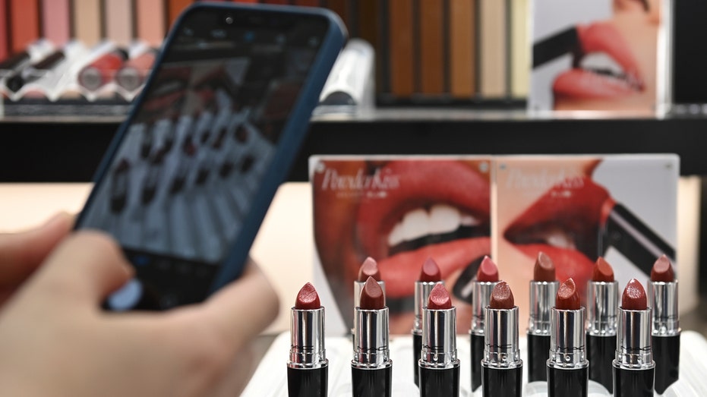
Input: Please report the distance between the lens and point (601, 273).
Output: 703 mm
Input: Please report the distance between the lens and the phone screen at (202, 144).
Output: 580 mm
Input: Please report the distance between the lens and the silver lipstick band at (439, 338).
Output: 670 mm
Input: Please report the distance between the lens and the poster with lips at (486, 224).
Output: 821 mm
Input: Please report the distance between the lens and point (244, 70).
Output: 611 mm
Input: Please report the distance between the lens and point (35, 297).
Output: 444 mm
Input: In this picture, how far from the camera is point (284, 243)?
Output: 945 mm
